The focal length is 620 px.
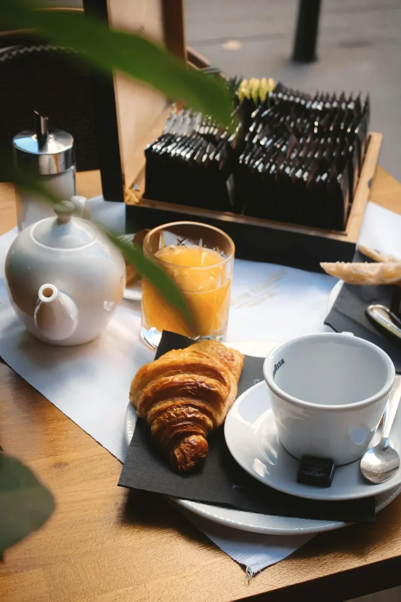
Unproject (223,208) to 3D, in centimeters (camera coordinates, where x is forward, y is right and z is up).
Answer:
(100, 4, 15)

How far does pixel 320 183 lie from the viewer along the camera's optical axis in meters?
0.92

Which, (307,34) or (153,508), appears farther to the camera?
(307,34)

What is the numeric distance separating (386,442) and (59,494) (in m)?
0.31

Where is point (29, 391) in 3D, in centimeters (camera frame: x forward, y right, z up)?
(72, -20, -10)

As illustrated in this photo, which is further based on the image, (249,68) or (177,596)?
(249,68)

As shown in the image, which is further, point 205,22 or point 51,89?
point 205,22

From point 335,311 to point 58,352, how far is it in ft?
1.21

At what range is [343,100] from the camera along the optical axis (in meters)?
1.22

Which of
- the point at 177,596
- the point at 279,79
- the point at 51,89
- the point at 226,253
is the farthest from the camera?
the point at 279,79

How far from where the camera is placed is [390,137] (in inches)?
115

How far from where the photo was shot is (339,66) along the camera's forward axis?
3459 mm

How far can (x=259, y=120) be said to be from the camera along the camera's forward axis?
3.68 ft

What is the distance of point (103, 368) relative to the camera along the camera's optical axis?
77 cm

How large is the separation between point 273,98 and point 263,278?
1.39 feet

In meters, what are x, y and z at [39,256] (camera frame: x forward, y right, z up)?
(0.73, -0.19, 0.05)

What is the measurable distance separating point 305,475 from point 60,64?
119 cm

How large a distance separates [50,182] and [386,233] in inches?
22.5

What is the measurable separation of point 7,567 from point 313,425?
286mm

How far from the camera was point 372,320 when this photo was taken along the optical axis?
82 cm

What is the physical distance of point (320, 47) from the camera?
367 cm

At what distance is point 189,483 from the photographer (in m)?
0.57

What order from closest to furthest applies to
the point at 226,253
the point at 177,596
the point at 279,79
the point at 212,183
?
the point at 177,596 → the point at 226,253 → the point at 212,183 → the point at 279,79
